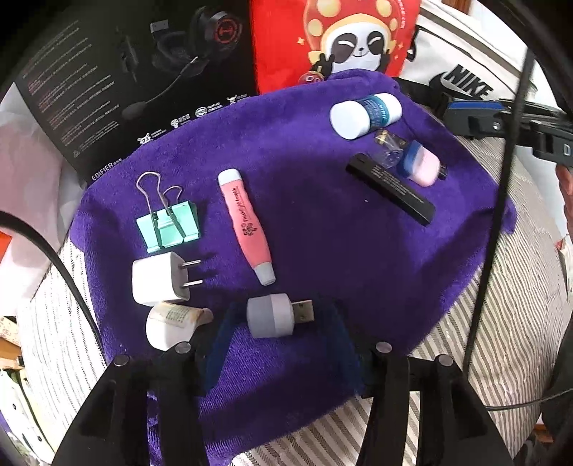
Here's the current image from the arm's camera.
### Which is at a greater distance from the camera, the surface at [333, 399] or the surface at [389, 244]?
The surface at [389, 244].

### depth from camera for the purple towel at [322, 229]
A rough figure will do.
Around 15 cm.

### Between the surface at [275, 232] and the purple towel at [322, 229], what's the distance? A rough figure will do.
Around 3 cm.

